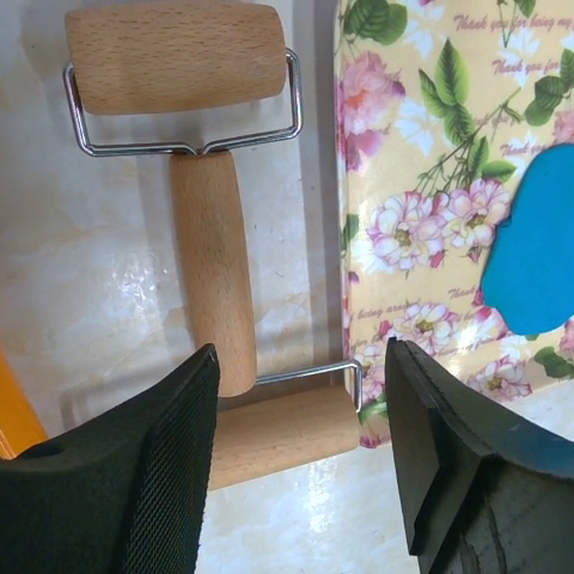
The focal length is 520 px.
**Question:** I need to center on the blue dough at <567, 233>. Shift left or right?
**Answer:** Right

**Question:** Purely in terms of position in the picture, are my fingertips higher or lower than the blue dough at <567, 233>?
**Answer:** Lower

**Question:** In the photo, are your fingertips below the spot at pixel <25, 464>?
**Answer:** No

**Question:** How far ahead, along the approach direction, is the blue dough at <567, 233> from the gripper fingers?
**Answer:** 110 mm

